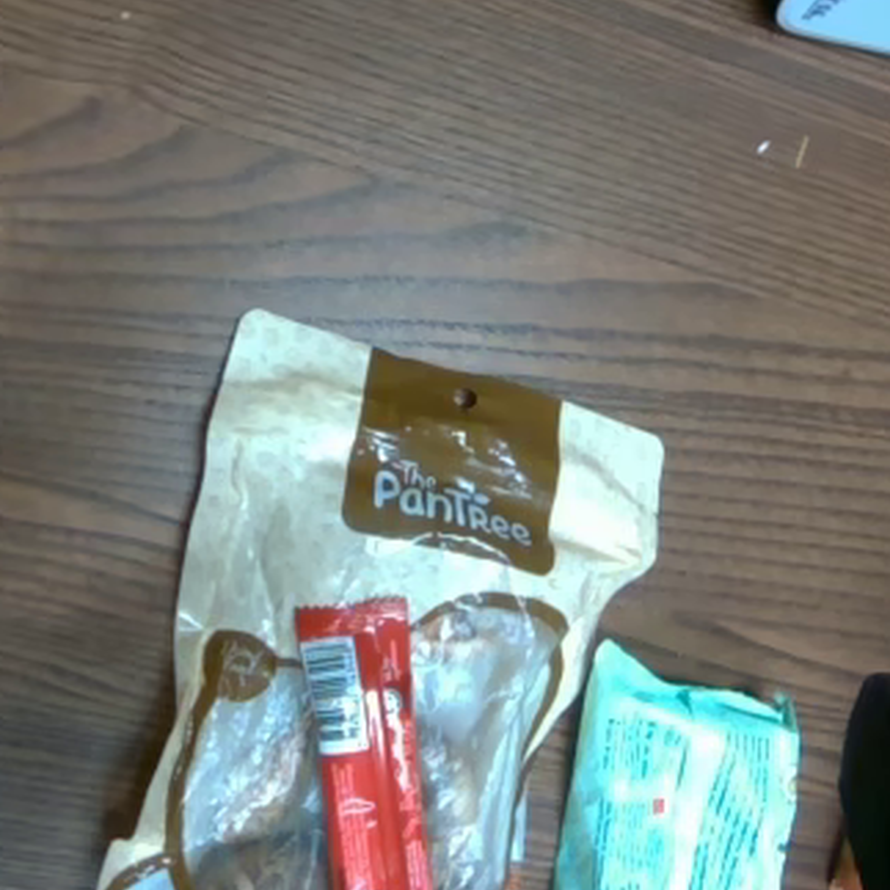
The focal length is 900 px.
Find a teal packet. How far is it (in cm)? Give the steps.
Position in the image: (681, 786)
Endpoints: (575, 770), (795, 808)
Size in pixels = √((795 − 575)² + (808 − 770)²) = 223 px
True size ≈ 7.3 cm
Distance from the camera = focal length × true size / size in pixels = 900 × 7.3 / 223 = 29.5 cm
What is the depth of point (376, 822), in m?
0.258
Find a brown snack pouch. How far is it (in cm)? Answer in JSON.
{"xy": [414, 483], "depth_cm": 27.3}
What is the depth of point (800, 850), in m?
0.328
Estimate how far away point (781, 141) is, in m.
0.335
